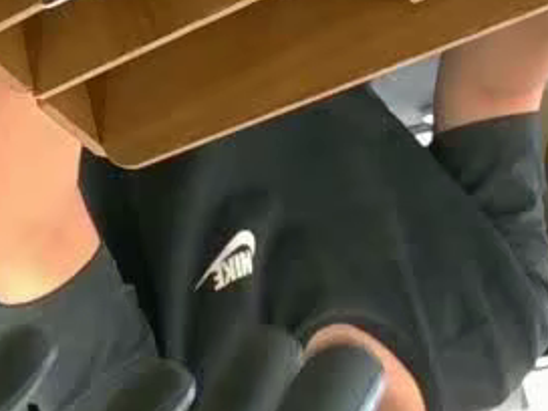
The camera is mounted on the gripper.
Give me the depth of the point at 309,59. (Unit: cm) No need to be exact. Write numbers in words.
Twenty-three centimetres
Depth reading at the point at 295,57, in cm? No need to be exact. Write numbers in words.
Twenty-four centimetres
How far is the point at 214,67 from me, looking through this camera, in cm? No need to be exact. Write numbers in words.
Twenty-four centimetres
How much distance separates the camera from the point at 55,67, in cm? No need to be exact. Write numbers in words.
Twenty-three centimetres
